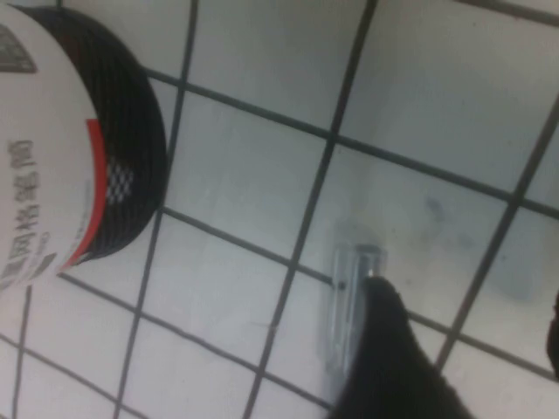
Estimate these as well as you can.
Answer this for the image: the surface at <384, 159> closer to the camera than the surface at <182, 265>?

Yes.

Answer this for the image: the surface at <328, 188> closer to the camera than the surface at <532, 174>?

No.

In this photo, does the surface at <237, 265> lie less than 0.1 meters from the point the shot was taken from?

No.

depth of the surface at <203, 230>
[metres] Tell me briefly.

It's roughly 0.169 meters from the lens.

From the camera, how far is the surface at <148, 191>? [metres] Tell me briefly.

Roughly 0.163 meters.

